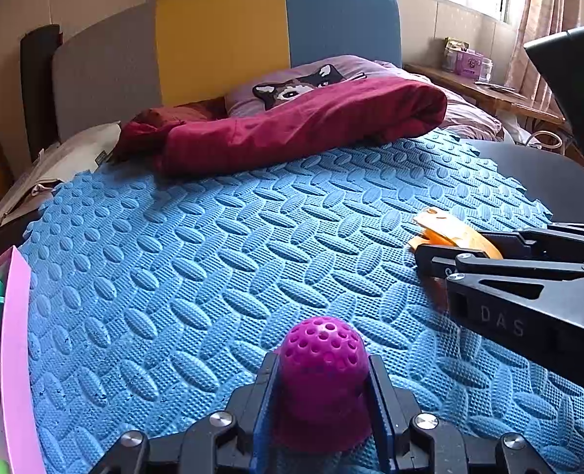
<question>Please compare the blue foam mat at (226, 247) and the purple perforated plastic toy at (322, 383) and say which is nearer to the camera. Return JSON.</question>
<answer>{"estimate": "purple perforated plastic toy"}</answer>
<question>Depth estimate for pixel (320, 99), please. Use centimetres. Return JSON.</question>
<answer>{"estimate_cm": 32.1}</answer>
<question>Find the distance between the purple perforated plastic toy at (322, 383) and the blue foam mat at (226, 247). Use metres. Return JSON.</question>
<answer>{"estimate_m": 0.127}</answer>
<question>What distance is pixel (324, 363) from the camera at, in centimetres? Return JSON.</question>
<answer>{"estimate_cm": 8.7}</answer>
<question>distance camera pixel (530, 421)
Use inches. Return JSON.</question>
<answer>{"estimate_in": 3.5}</answer>
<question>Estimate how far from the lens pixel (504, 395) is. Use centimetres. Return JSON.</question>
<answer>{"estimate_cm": 10.3}</answer>
